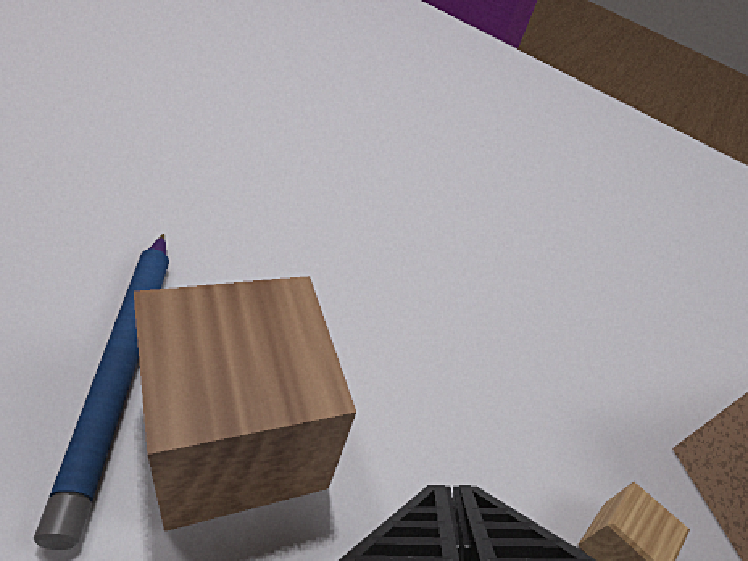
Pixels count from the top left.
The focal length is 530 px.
**Question:** how far to strafe and how far to raise or lower to aim at the pen
Report lengths in mm. Answer in JSON. Positive means right and up.
**Answer:** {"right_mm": -101, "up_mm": 20}

**Question:** Gripper needs to face the block near (239, 395). What's the shift across and up/down, in mm? Answer in JSON. Positive means right and up.
**Answer:** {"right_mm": -52, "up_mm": 32}

**Question:** How far forward, along the gripper's axis, is the surface at (423, 369) from the tips of the jaws, in mm? Answer in JSON.
**Answer:** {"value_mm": 70}

**Question:** How far is the cube near (635, 537) displaced sideways from the gripper fingers, in mm? Answer in JSON. Positive means right.
**Answer:** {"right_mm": 57}

**Question:** Please give the horizontal and the vertical move that line up the jaws with the surface at (305, 224). Report lengths in mm. Answer in JSON. Count right and up as positive.
**Answer:** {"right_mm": -60, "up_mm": 82}

